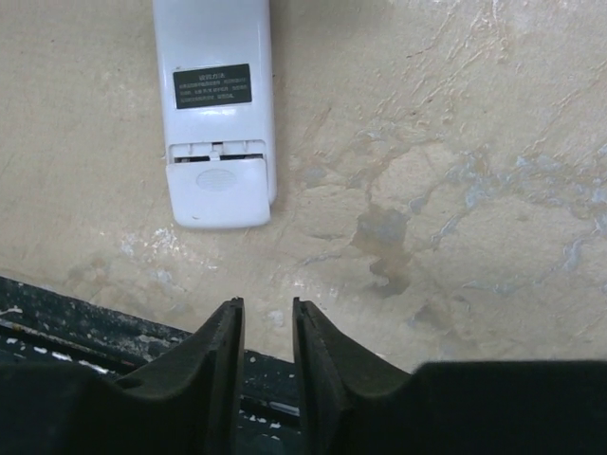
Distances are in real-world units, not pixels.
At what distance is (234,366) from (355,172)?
12.2 cm

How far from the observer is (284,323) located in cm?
22.8

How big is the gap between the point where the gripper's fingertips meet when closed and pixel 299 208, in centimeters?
7.8

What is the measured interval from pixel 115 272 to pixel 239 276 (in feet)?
0.24

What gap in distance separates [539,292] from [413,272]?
0.203 feet

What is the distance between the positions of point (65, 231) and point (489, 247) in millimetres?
232

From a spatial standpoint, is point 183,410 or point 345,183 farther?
point 345,183

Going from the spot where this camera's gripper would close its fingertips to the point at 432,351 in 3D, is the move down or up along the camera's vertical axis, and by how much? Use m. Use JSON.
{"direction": "down", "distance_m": 0.038}

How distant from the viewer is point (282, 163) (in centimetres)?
21.1

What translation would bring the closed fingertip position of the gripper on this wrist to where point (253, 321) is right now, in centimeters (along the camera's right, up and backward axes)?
(-1.6, -2.5, -8.2)

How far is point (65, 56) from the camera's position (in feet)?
0.69

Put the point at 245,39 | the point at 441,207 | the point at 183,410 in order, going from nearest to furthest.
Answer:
1. the point at 183,410
2. the point at 245,39
3. the point at 441,207

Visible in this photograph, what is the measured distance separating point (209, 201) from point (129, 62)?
3.41 inches

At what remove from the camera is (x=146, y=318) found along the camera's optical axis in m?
0.24

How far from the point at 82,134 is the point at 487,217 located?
21.6cm

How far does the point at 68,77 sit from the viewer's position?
213 millimetres

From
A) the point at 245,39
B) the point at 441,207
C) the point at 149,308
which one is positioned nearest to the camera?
the point at 245,39

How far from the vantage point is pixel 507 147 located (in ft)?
0.66

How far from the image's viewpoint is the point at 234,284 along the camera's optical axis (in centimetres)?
22.6

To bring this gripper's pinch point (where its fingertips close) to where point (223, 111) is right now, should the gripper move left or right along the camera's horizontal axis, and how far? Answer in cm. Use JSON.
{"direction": "left", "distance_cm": 2.5}

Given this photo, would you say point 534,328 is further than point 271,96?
Yes

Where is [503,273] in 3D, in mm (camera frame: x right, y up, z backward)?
(99, -23, -212)

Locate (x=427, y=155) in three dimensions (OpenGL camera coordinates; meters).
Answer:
(0.060, 0.035, -0.204)

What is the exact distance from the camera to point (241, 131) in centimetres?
19.2

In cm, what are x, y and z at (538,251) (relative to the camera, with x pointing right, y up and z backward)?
(11.4, -1.2, -20.8)

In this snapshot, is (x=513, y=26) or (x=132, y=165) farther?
(x=132, y=165)

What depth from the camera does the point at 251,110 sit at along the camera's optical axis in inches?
7.48
